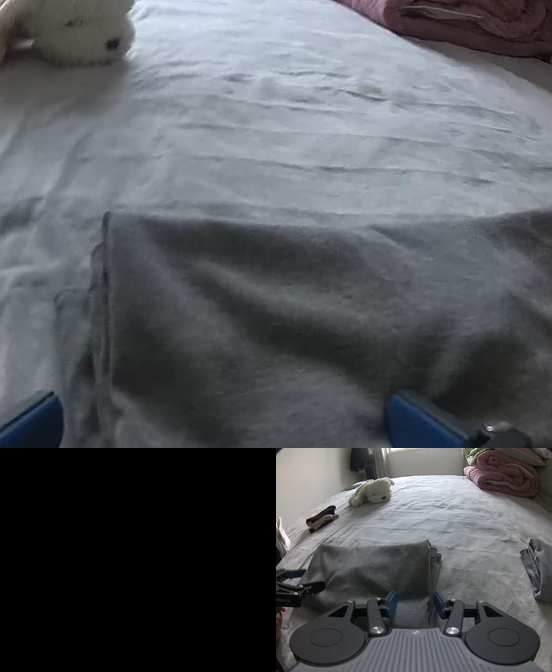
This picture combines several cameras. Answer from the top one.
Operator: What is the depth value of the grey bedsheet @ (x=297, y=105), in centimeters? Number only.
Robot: 45.5
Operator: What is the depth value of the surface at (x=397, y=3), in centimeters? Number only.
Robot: 89.9
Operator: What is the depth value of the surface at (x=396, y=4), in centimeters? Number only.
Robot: 90.0
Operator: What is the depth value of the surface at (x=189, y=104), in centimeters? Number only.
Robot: 41.7
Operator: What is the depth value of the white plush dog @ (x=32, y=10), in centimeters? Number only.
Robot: 44.7
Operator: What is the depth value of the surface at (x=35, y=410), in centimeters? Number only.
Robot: 10.7
